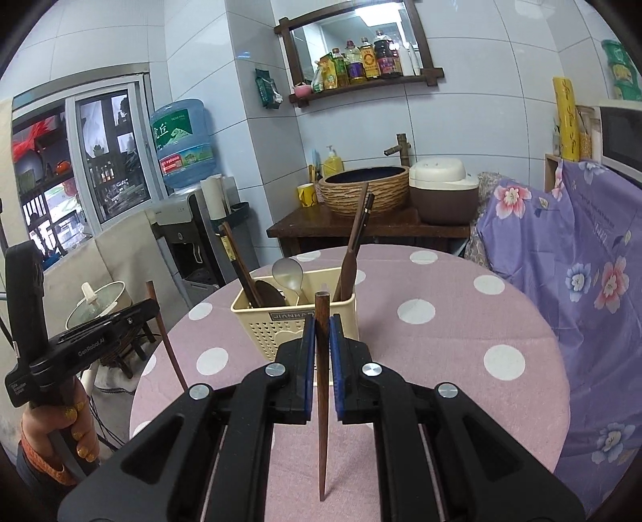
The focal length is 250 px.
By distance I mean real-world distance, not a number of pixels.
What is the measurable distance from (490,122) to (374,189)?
0.696 metres

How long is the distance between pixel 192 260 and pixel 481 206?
120.0cm

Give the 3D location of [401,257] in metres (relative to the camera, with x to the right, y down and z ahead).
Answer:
(0.198, -0.005, 0.593)

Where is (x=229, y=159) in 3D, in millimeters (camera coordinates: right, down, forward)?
(-415, -447, 992)

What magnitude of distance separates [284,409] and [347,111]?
49.48 inches

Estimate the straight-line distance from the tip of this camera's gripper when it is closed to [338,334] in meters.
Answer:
0.024

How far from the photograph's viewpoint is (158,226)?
98.6cm

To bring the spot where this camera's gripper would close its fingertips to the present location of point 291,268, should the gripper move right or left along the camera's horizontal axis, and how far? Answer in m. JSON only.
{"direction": "left", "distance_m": 0.037}

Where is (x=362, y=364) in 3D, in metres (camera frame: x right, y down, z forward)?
(0.016, 0.040, 0.087)

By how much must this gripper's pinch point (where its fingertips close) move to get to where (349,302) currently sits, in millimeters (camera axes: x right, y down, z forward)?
(27, 6, 111)

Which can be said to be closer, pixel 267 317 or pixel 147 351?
pixel 267 317

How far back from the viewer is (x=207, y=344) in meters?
0.439

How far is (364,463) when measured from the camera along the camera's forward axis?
0.203m

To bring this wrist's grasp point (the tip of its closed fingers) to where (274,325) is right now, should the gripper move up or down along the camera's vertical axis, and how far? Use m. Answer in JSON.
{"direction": "down", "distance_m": 0.038}

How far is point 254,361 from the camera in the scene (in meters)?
0.384

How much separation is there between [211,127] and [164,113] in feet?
0.837

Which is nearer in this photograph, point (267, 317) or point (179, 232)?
point (267, 317)

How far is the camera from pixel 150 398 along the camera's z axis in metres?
0.314

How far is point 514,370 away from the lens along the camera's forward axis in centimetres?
24.1

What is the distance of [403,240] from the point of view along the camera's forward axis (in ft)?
2.661

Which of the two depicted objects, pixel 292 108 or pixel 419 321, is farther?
pixel 292 108

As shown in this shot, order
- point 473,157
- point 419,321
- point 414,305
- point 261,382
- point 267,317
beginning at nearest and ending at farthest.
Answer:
1. point 261,382
2. point 267,317
3. point 419,321
4. point 414,305
5. point 473,157

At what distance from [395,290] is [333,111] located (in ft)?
3.287

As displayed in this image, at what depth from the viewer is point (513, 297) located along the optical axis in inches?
14.29

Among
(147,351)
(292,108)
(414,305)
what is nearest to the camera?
(414,305)

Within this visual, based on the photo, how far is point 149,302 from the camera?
7.29 inches

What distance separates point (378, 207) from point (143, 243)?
3.413ft
